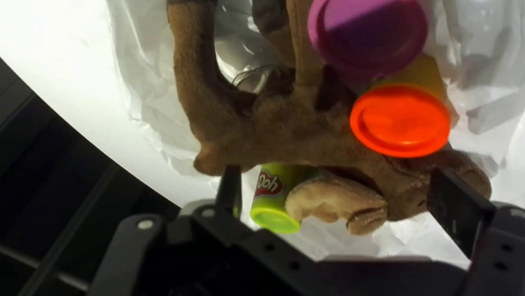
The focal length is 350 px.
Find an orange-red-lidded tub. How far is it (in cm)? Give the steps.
Pixel: (400, 120)
Edge pixels: (365, 145), (445, 93)
Size in pixels = sqrt((445 - 365)**2 + (145 - 93)**2) = 95 px
Real size ~ 4.8 cm
Distance from the camera = focal length * real size / size in pixels = 350 * 4.8 / 95 = 17.7 cm
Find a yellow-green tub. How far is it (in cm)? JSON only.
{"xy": [275, 203], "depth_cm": 23.9}
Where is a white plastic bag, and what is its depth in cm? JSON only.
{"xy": [494, 50], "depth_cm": 16.2}
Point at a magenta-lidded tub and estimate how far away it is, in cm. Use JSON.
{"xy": [369, 21], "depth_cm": 15.1}
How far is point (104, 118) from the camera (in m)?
0.477
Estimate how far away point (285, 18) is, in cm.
19.8
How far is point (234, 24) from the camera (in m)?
0.235
